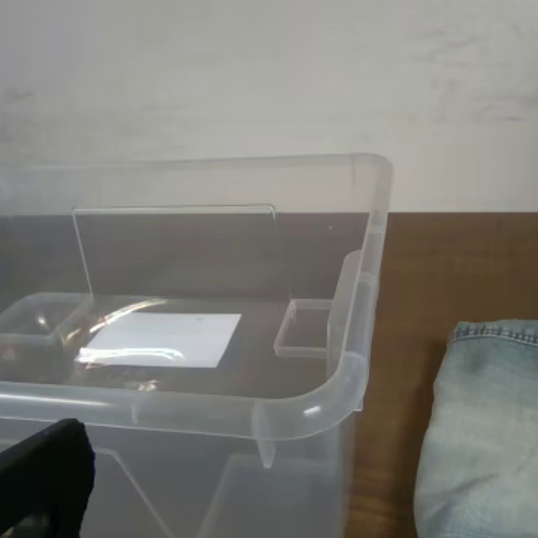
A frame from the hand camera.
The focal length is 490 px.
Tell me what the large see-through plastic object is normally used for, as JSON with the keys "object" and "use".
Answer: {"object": "clear plastic bin", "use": "storing and organizing items"}
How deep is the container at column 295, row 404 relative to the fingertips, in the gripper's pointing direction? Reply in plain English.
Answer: The approach-axis offset between the TCP and the container at column 295, row 404 is 5.1 cm.
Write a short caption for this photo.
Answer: Clear plastic bin beside folded denim
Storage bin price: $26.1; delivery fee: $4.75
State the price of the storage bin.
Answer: $26.1
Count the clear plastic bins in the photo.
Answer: There is one clear plastic bin.
